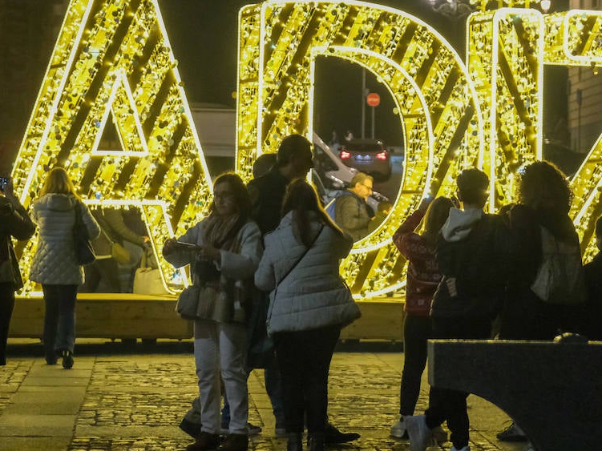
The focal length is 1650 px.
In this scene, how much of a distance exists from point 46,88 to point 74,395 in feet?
10.7

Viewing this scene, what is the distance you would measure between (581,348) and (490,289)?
9.74ft

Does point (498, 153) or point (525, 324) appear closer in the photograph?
point (525, 324)

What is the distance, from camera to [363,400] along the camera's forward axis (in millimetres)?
11595

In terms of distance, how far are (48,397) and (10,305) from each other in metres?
2.53

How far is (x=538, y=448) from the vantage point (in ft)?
19.7

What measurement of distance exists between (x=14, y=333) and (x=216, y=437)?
5.66m

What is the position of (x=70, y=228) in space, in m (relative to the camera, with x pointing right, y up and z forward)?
(-1.90, -0.03, 13.61)

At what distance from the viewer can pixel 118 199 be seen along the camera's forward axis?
46.0 feet

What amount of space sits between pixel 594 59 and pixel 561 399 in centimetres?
892

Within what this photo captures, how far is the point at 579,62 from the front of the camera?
1472 centimetres

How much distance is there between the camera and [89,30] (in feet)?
45.5

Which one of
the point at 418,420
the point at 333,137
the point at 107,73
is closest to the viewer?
the point at 418,420

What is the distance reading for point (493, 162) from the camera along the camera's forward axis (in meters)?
14.4

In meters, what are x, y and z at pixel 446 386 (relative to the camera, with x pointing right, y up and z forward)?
(0.53, -0.59, 6.07)

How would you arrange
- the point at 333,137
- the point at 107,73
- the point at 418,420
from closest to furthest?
1. the point at 418,420
2. the point at 107,73
3. the point at 333,137

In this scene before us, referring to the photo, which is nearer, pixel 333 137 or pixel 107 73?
pixel 107 73

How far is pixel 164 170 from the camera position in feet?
46.5

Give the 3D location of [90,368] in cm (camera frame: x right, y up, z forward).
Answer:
(-172, -117, 1353)

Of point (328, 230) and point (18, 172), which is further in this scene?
point (18, 172)

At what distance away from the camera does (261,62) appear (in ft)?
45.5

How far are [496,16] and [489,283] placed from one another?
19.0 feet

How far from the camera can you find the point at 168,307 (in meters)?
14.9
